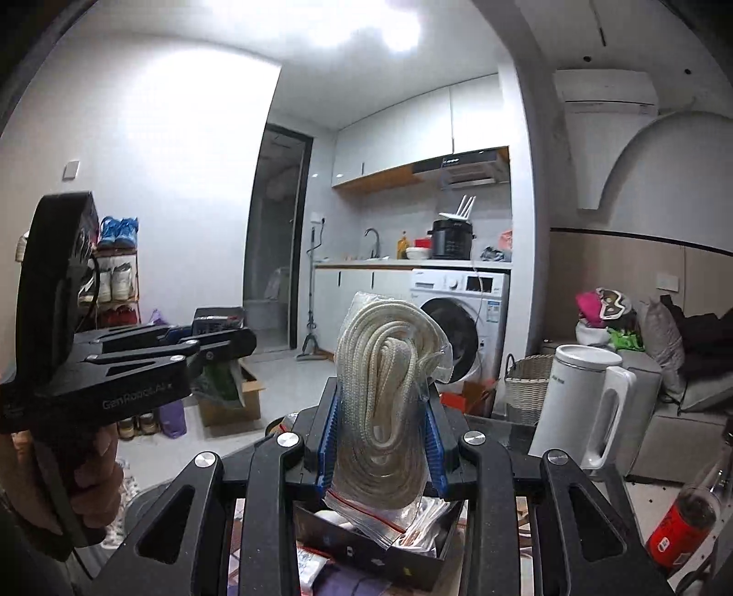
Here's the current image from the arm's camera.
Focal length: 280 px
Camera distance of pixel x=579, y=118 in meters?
1.22m
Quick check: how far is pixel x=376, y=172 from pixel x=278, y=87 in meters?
1.20m
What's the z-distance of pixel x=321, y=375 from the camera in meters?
2.11m
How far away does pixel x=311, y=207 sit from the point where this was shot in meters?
2.45m
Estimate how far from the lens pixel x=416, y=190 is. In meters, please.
2.34m
